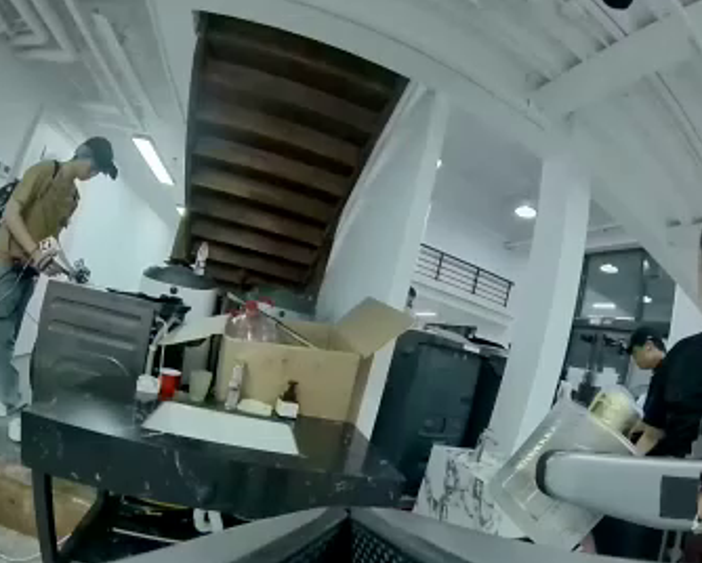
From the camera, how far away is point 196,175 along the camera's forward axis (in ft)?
8.036

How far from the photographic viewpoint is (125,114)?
2.526 m

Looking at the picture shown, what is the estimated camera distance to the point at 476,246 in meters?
5.785

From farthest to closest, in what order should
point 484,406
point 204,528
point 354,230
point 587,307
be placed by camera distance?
point 587,307
point 354,230
point 484,406
point 204,528

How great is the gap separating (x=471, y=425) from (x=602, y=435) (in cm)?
195.4

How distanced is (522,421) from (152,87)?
3.686 meters

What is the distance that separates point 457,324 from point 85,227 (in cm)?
589.4

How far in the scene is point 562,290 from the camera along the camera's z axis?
5.356 ft

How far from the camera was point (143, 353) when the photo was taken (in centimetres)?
114.8

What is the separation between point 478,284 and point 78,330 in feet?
19.508

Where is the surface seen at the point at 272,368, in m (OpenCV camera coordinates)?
(-0.302, 0.325, 1.149)

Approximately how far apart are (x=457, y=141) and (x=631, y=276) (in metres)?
5.295

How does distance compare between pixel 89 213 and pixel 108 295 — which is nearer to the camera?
pixel 108 295

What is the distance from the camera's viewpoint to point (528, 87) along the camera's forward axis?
5.607ft

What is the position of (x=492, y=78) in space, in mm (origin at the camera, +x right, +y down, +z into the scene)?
(772, -1169, 1617)

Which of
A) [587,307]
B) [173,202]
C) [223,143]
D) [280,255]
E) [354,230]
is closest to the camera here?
[223,143]

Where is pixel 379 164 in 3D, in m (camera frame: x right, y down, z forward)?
(0.222, -0.938, 2.541)

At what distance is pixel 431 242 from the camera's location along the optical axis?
5.580 metres

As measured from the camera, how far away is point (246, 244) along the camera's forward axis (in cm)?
297.5

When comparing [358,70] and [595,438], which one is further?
[358,70]

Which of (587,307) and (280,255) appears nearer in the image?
(280,255)

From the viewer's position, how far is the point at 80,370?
1.059 m

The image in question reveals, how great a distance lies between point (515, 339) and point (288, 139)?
200.5cm
